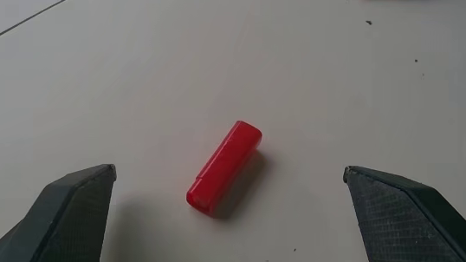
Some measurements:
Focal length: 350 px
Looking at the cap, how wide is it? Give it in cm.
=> 1.0 cm.
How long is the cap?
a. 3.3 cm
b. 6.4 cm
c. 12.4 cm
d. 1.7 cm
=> a
